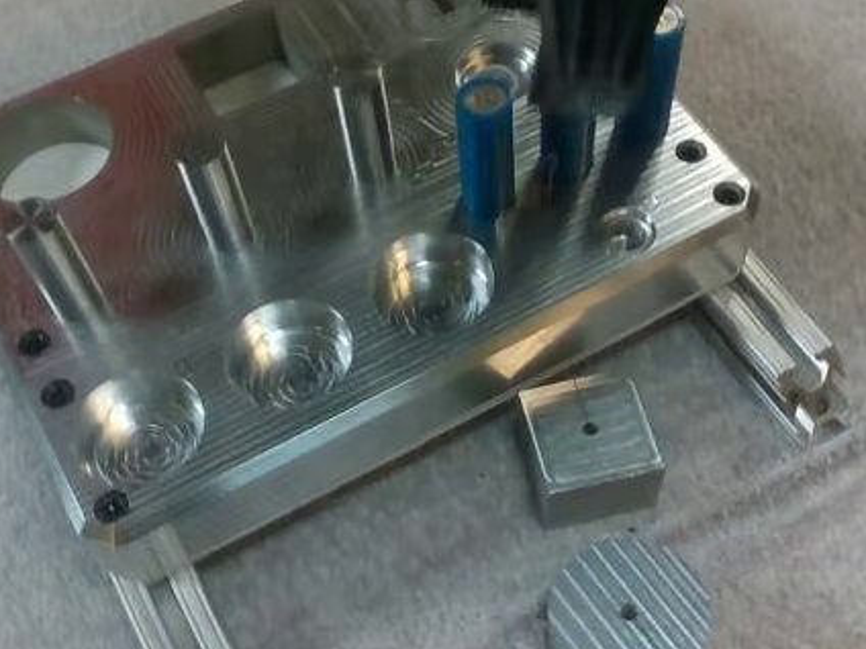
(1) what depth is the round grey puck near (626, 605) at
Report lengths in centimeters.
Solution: About 38 centimeters from the camera.
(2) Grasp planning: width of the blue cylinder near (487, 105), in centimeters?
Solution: Just about 2 centimeters.
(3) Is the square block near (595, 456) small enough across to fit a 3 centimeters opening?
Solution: No
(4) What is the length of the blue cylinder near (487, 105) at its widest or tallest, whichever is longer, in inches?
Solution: around 2 inches
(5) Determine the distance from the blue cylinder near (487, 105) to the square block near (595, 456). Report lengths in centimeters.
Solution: It's about 12 centimeters.
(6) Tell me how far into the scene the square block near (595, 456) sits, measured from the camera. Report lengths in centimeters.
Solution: I'd say 40 centimeters.
